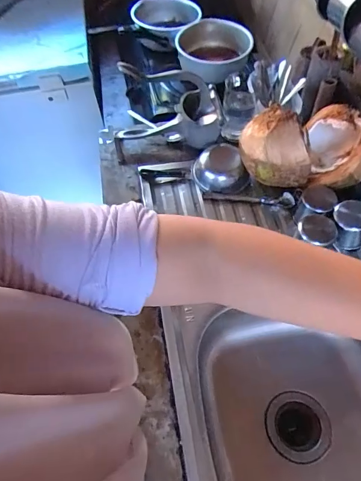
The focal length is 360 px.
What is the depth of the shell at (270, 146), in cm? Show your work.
Edge pixels: (274, 103), (274, 187)
True size ≈ 15.5 cm
Apparent size = 187 - 103 = 84 px
Depth = focal length × true size / apparent size = 360 × 15.5 / 84 = 66.4 cm
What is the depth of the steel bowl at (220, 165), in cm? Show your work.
Edge pixels: (192, 175), (249, 175)
True size ≈ 11.8 cm
Apparent size = 249 - 192 = 57 px
Depth = focal length × true size / apparent size = 360 × 11.8 / 57 = 74.5 cm
